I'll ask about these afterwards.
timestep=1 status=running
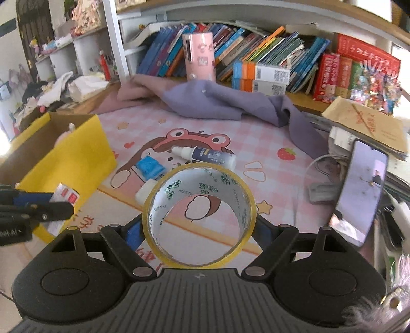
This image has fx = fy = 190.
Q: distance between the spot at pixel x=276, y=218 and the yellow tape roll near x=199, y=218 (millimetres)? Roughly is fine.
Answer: 110
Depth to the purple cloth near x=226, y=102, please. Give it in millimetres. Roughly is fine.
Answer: 432
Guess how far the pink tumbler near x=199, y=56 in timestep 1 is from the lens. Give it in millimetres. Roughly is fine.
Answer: 438
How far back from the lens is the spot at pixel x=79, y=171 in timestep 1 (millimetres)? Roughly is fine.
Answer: 273
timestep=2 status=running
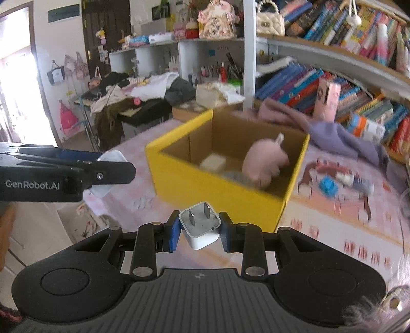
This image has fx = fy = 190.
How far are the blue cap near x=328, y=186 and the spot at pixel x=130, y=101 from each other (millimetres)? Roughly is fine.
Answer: 843
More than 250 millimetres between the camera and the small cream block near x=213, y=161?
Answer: Yes
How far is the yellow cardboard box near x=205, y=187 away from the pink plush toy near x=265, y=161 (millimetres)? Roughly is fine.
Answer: 146
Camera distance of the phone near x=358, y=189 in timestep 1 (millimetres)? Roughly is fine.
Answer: 204
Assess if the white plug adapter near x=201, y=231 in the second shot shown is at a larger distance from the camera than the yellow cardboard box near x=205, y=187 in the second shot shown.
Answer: No
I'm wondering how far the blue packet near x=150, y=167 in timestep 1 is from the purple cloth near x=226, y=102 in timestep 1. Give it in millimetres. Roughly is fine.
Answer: 242
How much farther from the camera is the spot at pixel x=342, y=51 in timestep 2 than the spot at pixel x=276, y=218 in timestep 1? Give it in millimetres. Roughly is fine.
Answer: 148
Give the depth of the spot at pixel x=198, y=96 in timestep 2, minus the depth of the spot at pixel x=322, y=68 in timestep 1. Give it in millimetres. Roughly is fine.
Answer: 276
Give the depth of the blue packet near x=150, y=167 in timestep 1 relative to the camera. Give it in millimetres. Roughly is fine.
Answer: 320
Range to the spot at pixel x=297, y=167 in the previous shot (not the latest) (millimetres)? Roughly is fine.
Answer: 315
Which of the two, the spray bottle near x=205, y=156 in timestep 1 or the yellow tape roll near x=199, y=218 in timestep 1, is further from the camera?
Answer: spray bottle
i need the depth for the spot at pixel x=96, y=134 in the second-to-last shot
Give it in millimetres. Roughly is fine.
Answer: 288
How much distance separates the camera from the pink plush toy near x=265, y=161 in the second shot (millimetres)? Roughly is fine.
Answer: 348
